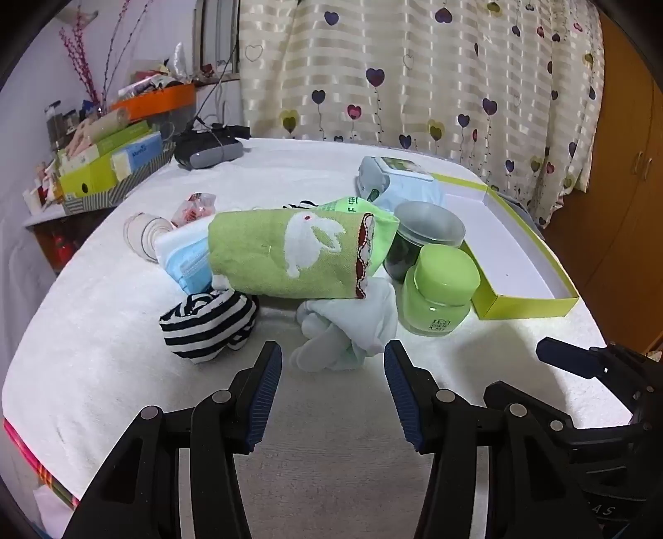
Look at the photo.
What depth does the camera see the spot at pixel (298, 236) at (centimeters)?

15.0 cm

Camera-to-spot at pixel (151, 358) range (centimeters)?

15.8 cm

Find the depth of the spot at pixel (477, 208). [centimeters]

38.0 cm

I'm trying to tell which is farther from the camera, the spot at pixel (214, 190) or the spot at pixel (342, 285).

the spot at pixel (214, 190)

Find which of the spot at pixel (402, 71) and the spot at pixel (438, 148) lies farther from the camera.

the spot at pixel (438, 148)

